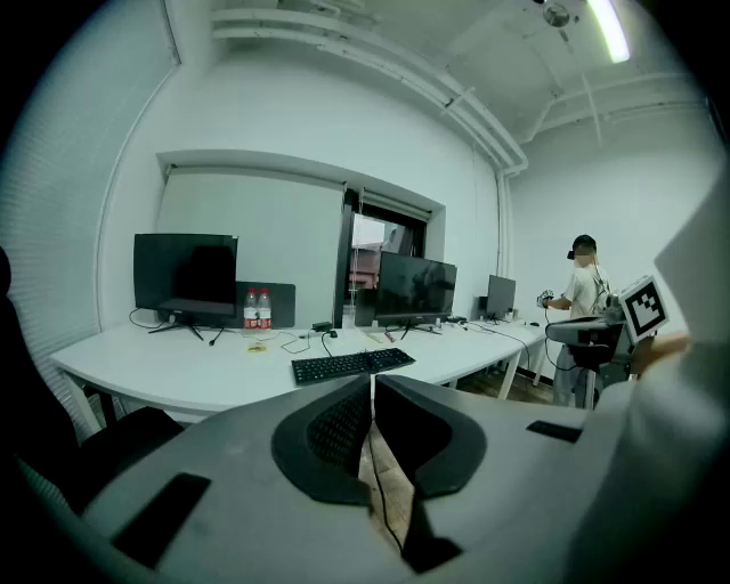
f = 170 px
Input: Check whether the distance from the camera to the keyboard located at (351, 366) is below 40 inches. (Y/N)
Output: Y.
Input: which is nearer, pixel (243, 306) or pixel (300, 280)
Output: pixel (243, 306)
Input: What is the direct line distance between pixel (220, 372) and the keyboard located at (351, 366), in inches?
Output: 16.4
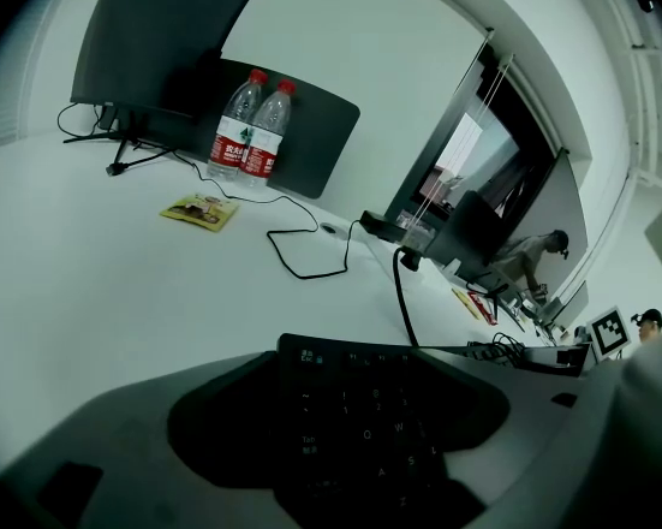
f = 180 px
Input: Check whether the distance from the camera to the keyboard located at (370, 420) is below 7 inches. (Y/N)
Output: Y.
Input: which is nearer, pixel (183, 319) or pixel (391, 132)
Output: pixel (183, 319)
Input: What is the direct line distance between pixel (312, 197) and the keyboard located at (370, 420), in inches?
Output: 16.9
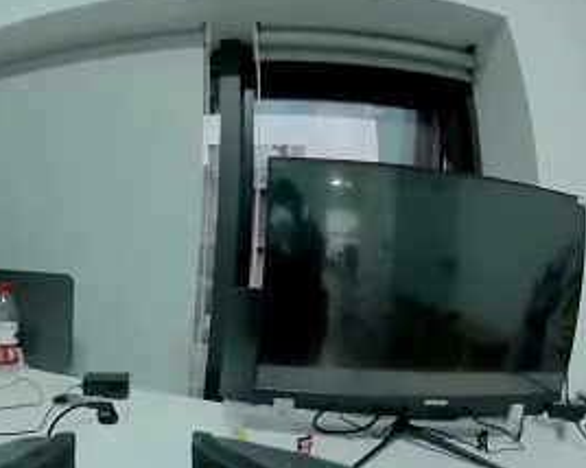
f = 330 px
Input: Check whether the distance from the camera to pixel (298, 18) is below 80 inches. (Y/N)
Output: Y.
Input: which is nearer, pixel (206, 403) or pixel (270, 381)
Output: pixel (270, 381)
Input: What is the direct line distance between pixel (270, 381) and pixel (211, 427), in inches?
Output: 6.2
